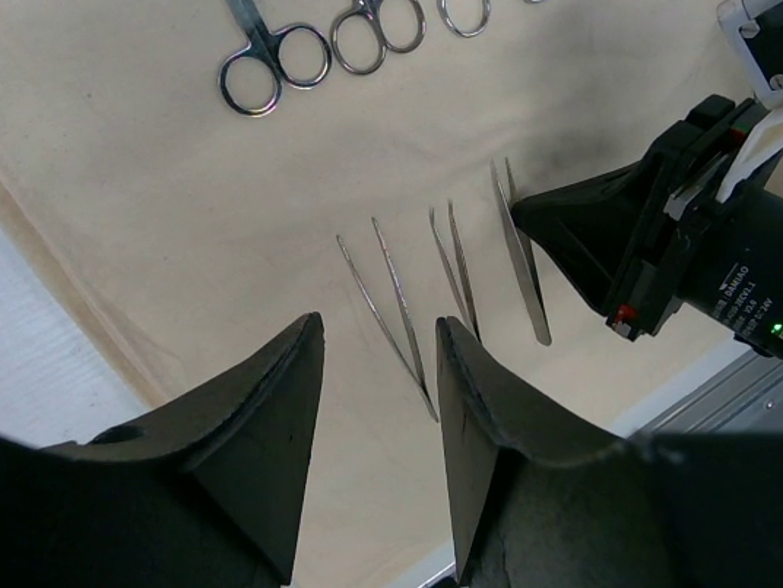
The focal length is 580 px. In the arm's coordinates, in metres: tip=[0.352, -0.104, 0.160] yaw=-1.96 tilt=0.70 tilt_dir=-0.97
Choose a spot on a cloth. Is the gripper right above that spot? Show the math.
Cloth: pixel (180, 218)
Spot straight below the gripper: (269, 210)
Error right in the picture ≈ -0.040 m
Error up in the picture ≈ 0.001 m
Picture right, in the arm's axes = (cos(yaw), sin(yaw)) = (cos(-1.96), sin(-1.96)) = (-0.379, -0.925)
Picture up, in the arm's axes = (-sin(yaw), cos(yaw)) = (0.925, -0.379)
Move = error right * picture right + error up * picture up = -0.040 * (-0.379, -0.925) + 0.001 * (0.925, -0.379) = (0.016, 0.037) m
Target = tip + move = (0.352, -0.104) + (0.016, 0.037) = (0.368, -0.067) m
Length of the move = sqrt(0.016^2 + 0.037^2) = 0.040 m
Lined up (within 0.02 m)? 0.040 >= 0.02, so no
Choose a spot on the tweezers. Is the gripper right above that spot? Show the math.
Tweezers: pixel (414, 370)
Spot straight below the gripper: (269, 210)
Error right in the picture ≈ 0.079 m
Error up in the picture ≈ -0.105 m
Picture right, in the arm's axes = (cos(yaw), sin(yaw)) = (cos(-1.96), sin(-1.96)) = (-0.379, -0.925)
Picture up, in the arm's axes = (-sin(yaw), cos(yaw)) = (0.925, -0.379)
Move = error right * picture right + error up * picture up = 0.079 * (-0.379, -0.925) + (-0.105) * (0.925, -0.379) = (-0.127, -0.033) m
Target = tip + move = (0.352, -0.104) + (-0.127, -0.033) = (0.225, -0.137) m
Length of the move = sqrt((-0.127)^2 + (-0.033)^2) = 0.131 m
Lined up (within 0.02 m)? 0.131 >= 0.02, so no
